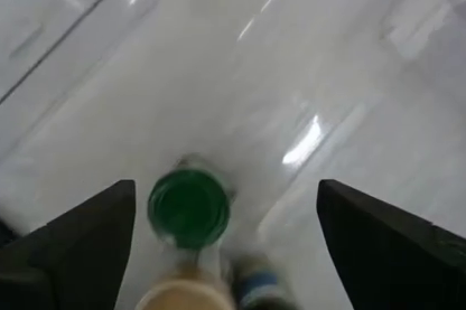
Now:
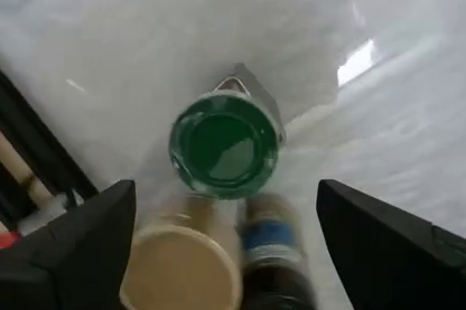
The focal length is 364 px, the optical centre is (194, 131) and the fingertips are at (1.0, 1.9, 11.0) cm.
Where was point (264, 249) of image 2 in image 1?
[253, 292]
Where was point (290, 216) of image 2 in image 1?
[273, 268]
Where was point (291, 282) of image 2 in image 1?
[281, 309]
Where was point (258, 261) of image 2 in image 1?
[249, 303]
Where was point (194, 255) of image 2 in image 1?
[192, 302]
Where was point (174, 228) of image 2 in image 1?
[171, 285]
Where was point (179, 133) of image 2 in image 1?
[152, 207]
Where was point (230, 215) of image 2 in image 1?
[215, 269]
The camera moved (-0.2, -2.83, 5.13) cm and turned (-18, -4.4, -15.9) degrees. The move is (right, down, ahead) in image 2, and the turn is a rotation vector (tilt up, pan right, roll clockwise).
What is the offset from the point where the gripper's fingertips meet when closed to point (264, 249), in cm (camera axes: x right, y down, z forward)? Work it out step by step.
In image 1: (253, 292)
Lens distortion: small
Without the rotation = (253, 292) rotated by (18, 4.4, 15.9) degrees = (247, 183)
Shift in y = 183 - 249 = -66 px
Pixels from centre = 183 - 131 = 52 px
Depth = (focal length * move down - pixels from centre * move ahead) / shift = (364 * (-2.83) - 52 * 5.13) / (-66) = (-1030.12 - 266.76) / (-66) = -1296.88 / (-66) = 19.6 cm
Right of the camera = (x - centre x) * depth / focal length = (264 - 194) * 19.6 / 364 = 3.8 cm
Down from the camera = (y - centre y) * depth / focal length = (249 - 131) * 19.6 / 364 = 6.4 cm
Offset = (right, down, depth) - fingertips = (3.8, 6.4, 19.6) - (1.0, 1.9, 11.0) = (2.8, 4.5, 8.6) cm
If I closed now, would that point be between the fingertips? no
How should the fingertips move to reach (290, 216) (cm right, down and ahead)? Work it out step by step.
In image 1: (273, 268)
Lens distortion: small
Without the rotation = (273, 268) rotated by (18, 4.4, 15.9) degrees = (273, 169)
Shift in y = 169 - 216 = -47 px
Pixels from centre = 169 - 131 = 38 px
Depth = (focal length * move down - pixels from centre * move ahead) / shift = (364 * (-2.83) - 38 * 5.13) / (-47) = (-1030.12 - 194.94) / (-47) = -1225.06 / (-47) = 26.1 cm
Right of the camera = (x - centre x) * depth / focal length = (290 - 194) * 26.1 / 364 = 6.9 cm
Down from the camera = (y - centre y) * depth / focal length = (216 - 131) * 26.1 / 364 = 6.1 cm
Offset = (right, down, depth) - fingertips = (6.9, 6.1, 26.1) - (1.0, 1.9, 11.0) = (5.9, 4.2, 15.1) cm
If I closed now, would that point be between the fingertips? no
